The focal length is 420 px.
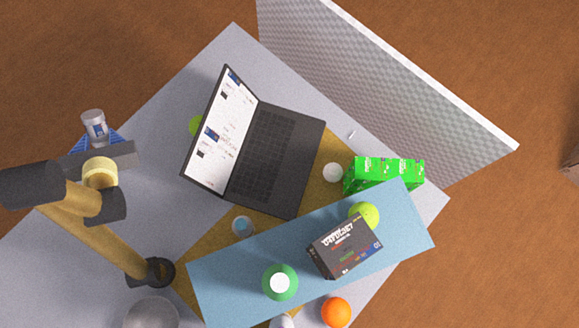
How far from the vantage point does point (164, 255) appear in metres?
1.158

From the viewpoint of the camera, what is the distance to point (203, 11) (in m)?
2.278

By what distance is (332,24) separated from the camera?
3.883 ft

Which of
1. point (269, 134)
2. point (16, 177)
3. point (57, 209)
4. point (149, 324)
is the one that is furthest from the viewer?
point (269, 134)

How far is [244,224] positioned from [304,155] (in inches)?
11.68

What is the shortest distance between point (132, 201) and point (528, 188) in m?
1.828

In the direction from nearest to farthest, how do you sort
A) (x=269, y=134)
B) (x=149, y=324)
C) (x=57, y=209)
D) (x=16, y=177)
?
(x=16, y=177) < (x=57, y=209) < (x=149, y=324) < (x=269, y=134)

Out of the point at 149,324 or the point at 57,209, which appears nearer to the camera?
the point at 57,209

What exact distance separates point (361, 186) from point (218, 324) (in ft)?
1.625

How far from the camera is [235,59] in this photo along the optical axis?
1.318m

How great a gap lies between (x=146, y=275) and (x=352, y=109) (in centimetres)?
90.3

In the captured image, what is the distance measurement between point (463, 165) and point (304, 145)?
1.584ft

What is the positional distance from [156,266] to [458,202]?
1.531 metres

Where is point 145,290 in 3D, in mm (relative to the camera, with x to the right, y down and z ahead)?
(-386, 340, 1133)

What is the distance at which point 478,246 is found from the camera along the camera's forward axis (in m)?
1.979

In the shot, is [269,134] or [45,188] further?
[269,134]

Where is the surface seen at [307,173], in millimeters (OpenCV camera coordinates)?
(52, 27, 1214)

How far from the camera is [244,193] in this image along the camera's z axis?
1.194 m

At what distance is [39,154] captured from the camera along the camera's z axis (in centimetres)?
205.4

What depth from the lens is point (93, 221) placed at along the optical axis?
2.281ft

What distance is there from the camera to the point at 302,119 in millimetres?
1256

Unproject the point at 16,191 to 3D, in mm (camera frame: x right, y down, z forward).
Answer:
(-367, 37, 567)
